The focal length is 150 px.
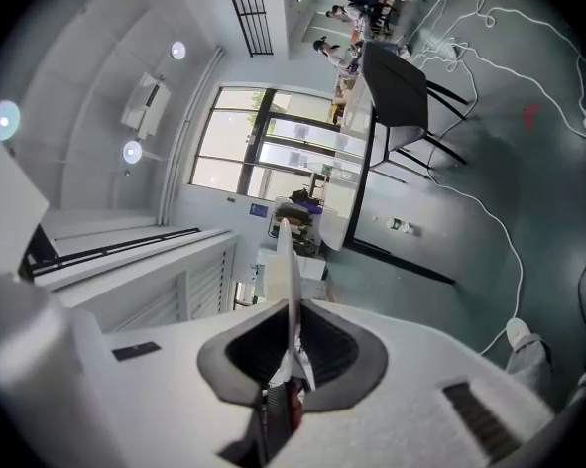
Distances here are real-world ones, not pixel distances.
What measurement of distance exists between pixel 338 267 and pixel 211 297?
3446mm

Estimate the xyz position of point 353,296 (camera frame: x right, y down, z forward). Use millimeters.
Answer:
(803, 846, 1847)

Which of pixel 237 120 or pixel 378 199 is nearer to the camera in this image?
pixel 378 199

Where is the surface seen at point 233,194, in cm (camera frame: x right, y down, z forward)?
(-165.2, -107.8, 390.4)

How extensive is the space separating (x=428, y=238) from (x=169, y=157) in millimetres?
5703

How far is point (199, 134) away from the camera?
12.581 ft

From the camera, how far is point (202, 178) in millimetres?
4173

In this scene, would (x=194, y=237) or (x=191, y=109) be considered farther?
(x=191, y=109)

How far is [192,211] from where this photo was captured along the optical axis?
401.5 centimetres

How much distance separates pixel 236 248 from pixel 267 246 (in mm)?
934

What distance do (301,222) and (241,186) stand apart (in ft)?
7.084

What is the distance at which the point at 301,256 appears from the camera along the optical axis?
353.5cm

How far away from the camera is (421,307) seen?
76.7 cm

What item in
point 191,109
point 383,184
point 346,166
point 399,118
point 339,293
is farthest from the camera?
point 191,109

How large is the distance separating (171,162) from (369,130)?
198.96 inches

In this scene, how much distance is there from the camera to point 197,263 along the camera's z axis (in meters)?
2.359

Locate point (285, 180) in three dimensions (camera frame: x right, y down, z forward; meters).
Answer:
(-0.230, -1.526, 4.140)

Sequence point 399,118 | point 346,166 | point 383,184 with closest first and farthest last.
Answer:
point 399,118, point 346,166, point 383,184

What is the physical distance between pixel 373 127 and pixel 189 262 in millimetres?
2711

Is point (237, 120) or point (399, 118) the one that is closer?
point (399, 118)

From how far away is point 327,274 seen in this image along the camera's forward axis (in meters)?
3.428

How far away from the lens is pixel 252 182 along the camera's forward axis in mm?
4168

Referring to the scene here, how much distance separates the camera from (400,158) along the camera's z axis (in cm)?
130.2
